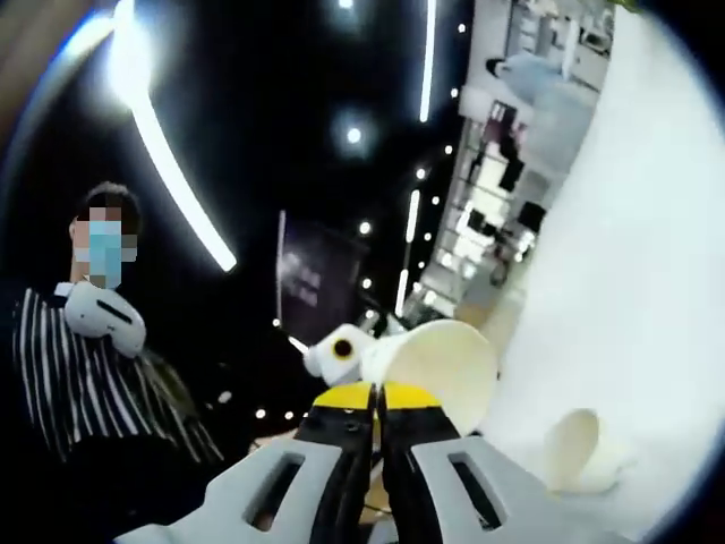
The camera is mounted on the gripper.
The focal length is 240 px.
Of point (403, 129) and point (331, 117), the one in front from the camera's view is point (331, 117).
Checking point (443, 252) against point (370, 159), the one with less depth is point (370, 159).
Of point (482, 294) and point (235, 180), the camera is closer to point (235, 180).
